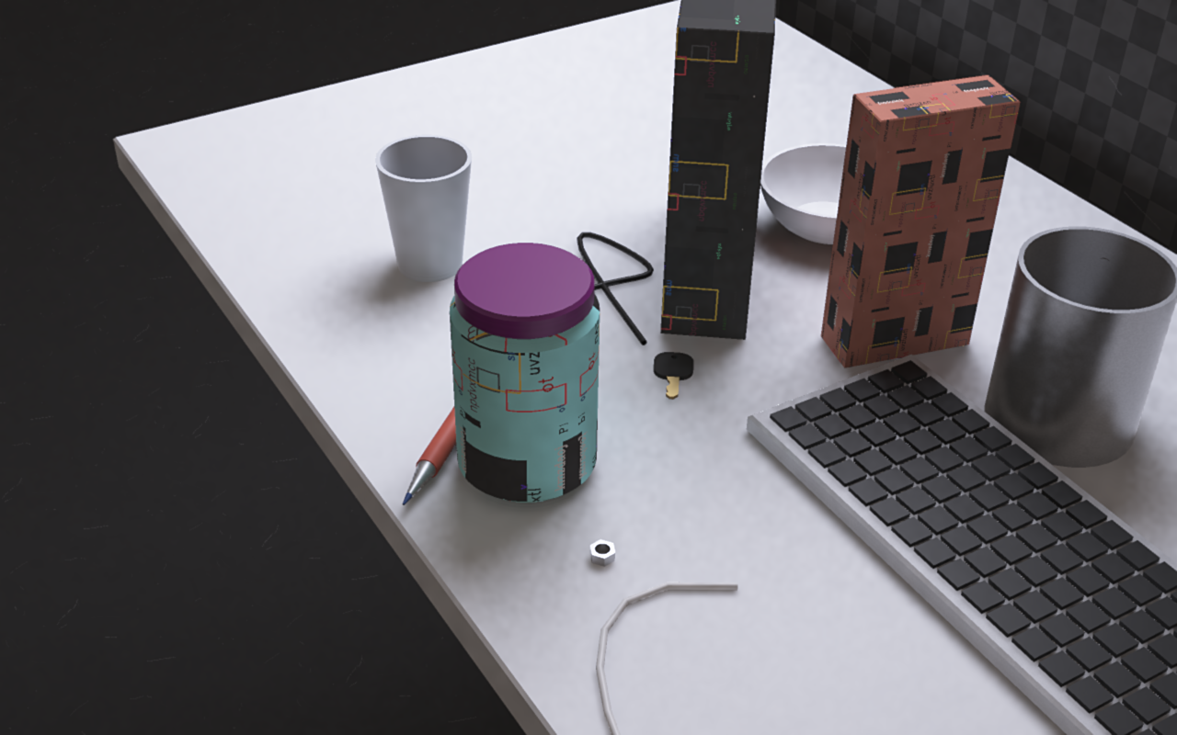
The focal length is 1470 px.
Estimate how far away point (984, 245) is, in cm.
93.4
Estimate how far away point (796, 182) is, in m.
1.12
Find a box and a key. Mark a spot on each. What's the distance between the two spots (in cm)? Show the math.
Box: at (715, 163), depth ≈ 90.7 cm
Key: at (673, 370), depth ≈ 95.1 cm
Gap in the image plane ≈ 13.0 cm
Depth gap = 95.1 - 90.7 = 4.4 cm
Straight-line distance = √(gap in the image plane² + depth gap²) = √(13.0² + 4.4²) = 13.7 cm
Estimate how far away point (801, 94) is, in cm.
127.5
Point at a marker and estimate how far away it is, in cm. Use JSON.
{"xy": [433, 456], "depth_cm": 86.6}
